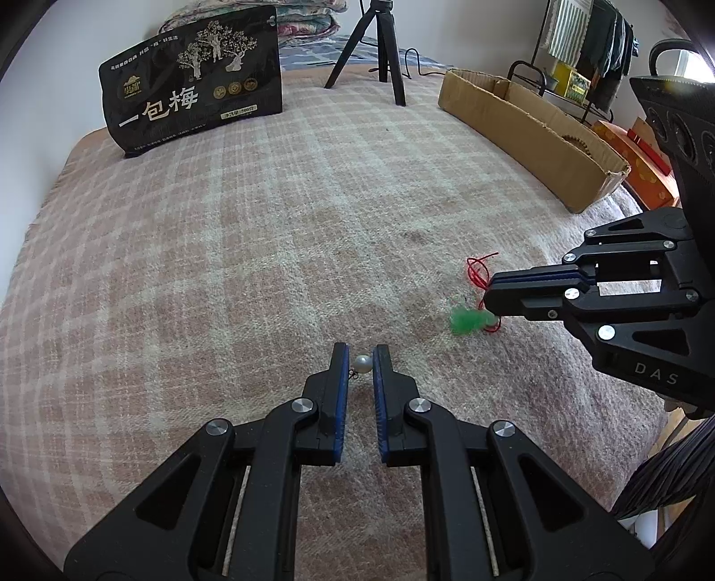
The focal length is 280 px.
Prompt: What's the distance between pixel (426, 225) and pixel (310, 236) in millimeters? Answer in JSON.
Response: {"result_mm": 80}

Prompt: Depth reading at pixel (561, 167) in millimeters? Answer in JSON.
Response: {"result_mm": 207}

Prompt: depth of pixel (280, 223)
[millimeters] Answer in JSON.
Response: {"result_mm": 179}

